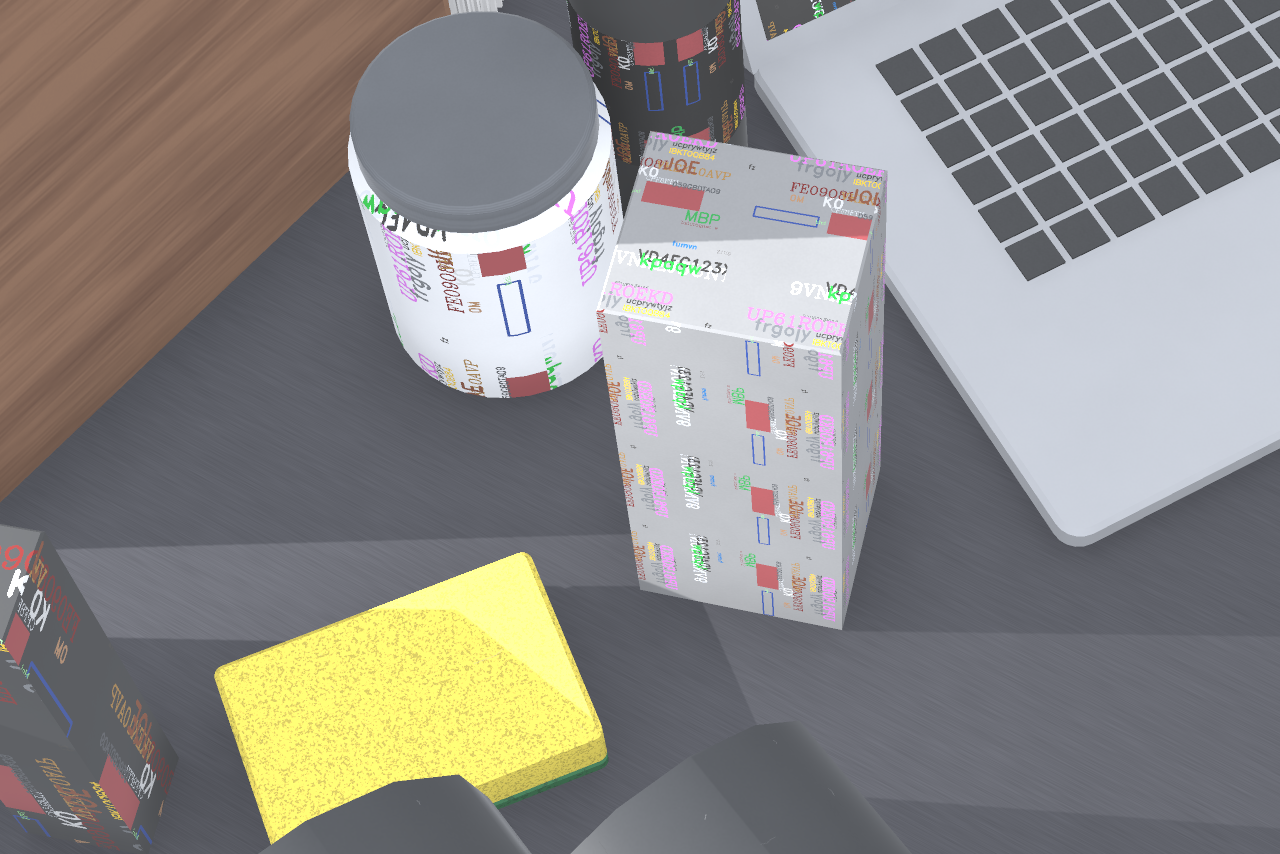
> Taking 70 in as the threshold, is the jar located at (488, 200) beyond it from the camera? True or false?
false
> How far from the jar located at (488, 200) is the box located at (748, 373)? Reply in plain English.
It comes to 5.3 in.
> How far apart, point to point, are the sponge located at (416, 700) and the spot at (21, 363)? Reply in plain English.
7.3 in or so.
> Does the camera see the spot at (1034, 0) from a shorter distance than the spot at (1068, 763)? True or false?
false
